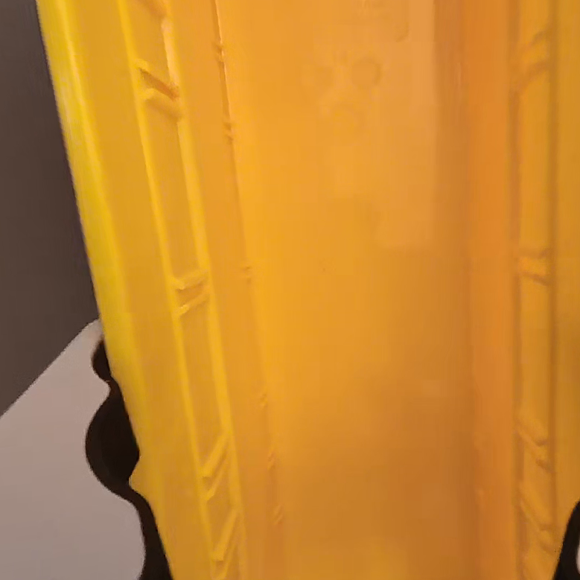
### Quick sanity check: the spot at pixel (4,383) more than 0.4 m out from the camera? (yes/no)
no

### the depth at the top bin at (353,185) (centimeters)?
approx. 20.2 cm

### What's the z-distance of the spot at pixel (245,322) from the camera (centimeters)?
approx. 19.9 cm

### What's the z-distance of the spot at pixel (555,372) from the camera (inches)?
approx. 5.2 in

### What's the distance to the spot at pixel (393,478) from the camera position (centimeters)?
approx. 21.5 cm

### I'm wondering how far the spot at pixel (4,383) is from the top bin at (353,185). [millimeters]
approx. 204 mm

